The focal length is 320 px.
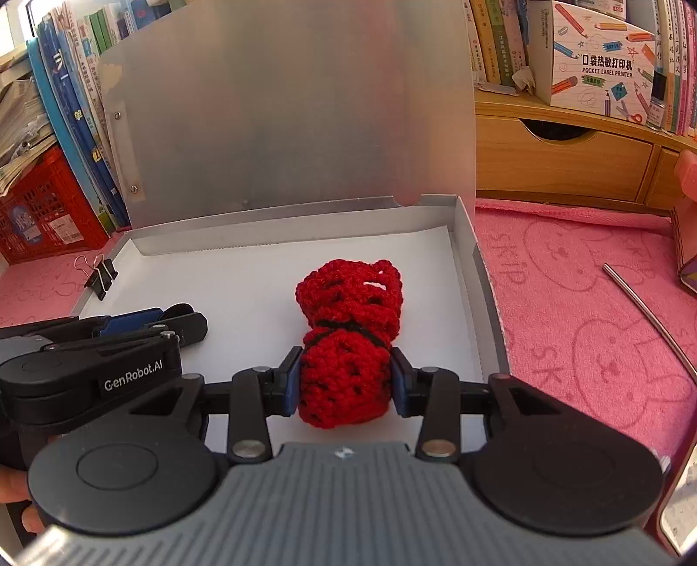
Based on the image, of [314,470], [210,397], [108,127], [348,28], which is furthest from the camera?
[108,127]

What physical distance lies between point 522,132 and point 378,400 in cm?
23.2

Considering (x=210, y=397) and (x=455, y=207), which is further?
(x=455, y=207)

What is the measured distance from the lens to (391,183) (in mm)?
233

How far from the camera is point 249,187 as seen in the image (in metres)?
0.25

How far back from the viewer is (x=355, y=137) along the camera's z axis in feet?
0.72

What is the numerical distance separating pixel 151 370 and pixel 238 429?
3.15 inches

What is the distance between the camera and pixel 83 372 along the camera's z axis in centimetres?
8.2

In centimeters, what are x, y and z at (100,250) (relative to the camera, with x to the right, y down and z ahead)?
(-30.2, -3.3, 31.5)

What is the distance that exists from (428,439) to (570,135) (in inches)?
11.11

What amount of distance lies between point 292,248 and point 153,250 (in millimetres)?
144

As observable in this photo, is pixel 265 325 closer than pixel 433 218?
Yes

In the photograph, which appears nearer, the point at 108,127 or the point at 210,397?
the point at 210,397

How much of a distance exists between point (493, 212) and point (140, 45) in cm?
34.4

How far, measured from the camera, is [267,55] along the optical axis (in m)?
0.19

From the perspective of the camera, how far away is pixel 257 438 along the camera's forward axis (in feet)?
0.20

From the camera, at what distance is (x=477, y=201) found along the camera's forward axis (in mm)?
255

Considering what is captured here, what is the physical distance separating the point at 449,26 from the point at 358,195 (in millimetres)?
147

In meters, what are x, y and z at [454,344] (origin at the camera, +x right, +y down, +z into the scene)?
(0.060, 0.037, 0.171)

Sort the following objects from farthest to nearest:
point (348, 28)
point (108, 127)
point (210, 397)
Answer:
point (108, 127) > point (348, 28) > point (210, 397)

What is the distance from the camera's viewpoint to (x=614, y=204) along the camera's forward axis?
22.7cm

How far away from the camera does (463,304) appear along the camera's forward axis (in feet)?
0.61

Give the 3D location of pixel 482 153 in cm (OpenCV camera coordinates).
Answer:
(11.2, -10.2, 23.5)
